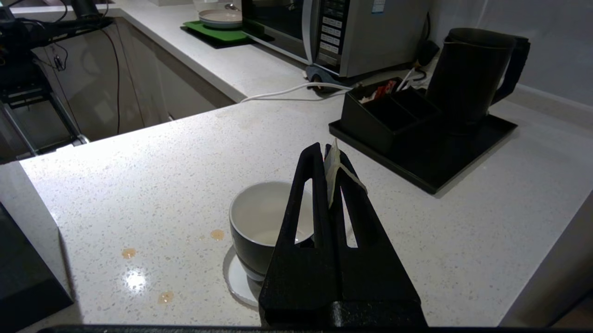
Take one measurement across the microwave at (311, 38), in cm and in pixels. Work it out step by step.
True size ≈ 51.8 cm
Endpoints: (252, 38), (421, 38)
Size in pixels = 421 − 252 = 169 px
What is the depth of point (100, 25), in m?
1.273
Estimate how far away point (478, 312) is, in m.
0.332
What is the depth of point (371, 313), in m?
0.066
